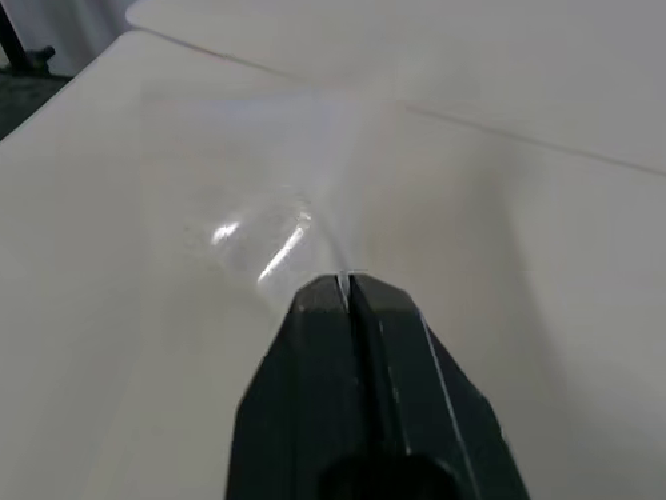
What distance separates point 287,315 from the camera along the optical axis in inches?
3.07

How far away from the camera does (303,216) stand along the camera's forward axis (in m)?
0.142

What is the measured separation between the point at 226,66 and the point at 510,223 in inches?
5.63

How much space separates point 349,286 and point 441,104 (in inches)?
4.98

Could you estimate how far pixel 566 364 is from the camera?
12.2 cm

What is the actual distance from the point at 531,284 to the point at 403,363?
82 mm

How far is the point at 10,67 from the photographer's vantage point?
0.833 m

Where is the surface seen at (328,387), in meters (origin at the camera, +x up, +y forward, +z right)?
(-0.017, 0.063, -0.001)

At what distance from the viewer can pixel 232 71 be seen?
222 mm

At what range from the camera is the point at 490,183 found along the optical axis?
0.162 metres

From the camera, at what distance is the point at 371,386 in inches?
2.62

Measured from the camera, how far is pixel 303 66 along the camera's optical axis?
222mm

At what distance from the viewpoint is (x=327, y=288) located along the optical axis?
0.085 m

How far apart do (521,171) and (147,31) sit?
19.5 cm

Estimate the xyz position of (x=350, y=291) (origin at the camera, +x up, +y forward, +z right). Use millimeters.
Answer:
(-7, 84, 3)

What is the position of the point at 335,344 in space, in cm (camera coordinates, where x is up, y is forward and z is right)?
(-1.3, 7.0, 0.0)
